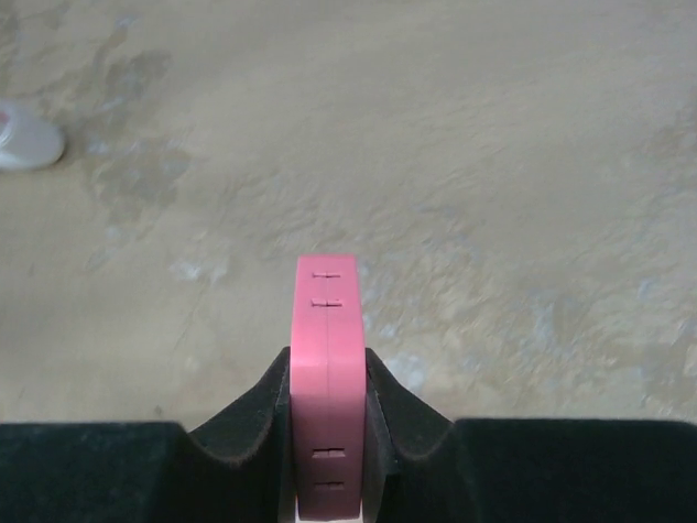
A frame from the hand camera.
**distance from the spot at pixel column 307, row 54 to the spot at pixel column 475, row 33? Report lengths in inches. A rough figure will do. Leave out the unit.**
4

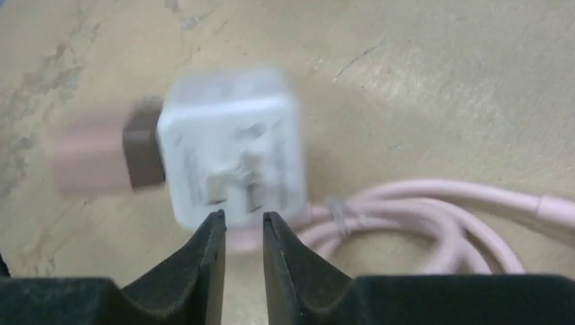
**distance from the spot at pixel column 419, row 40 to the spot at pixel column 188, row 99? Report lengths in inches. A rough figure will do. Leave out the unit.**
5

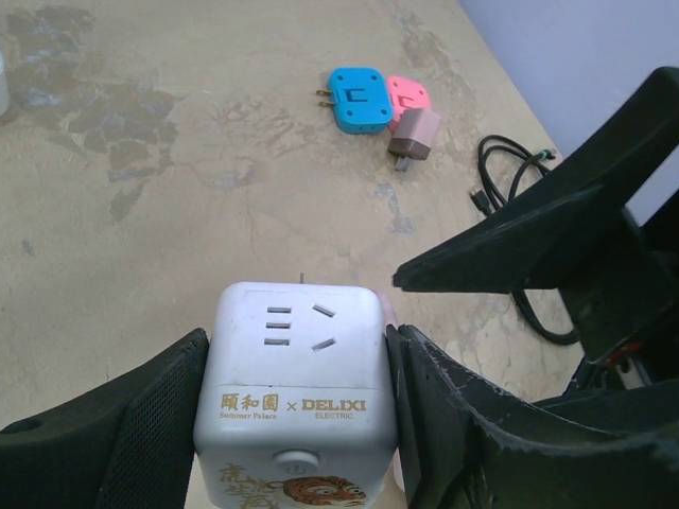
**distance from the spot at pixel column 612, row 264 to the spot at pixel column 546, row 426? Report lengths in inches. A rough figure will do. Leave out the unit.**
5

